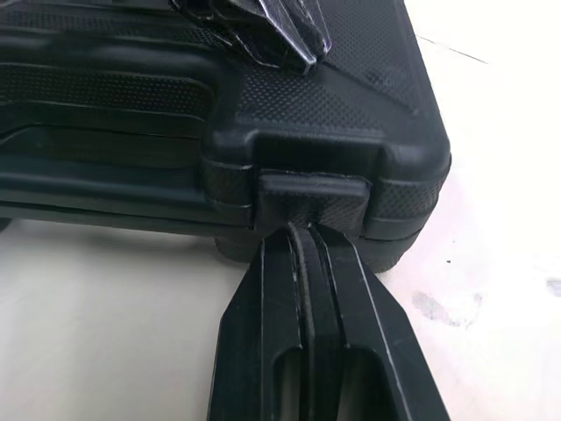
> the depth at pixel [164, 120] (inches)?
It's roughly 4.6in from the lens.
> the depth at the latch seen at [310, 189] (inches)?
It's roughly 3.4in from the lens.
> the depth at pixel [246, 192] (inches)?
It's roughly 3.5in from the lens.
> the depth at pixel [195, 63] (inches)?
It's roughly 4.0in from the lens.
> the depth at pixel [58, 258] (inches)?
It's roughly 4.9in from the lens.
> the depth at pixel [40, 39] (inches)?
It's roughly 4.1in from the lens.
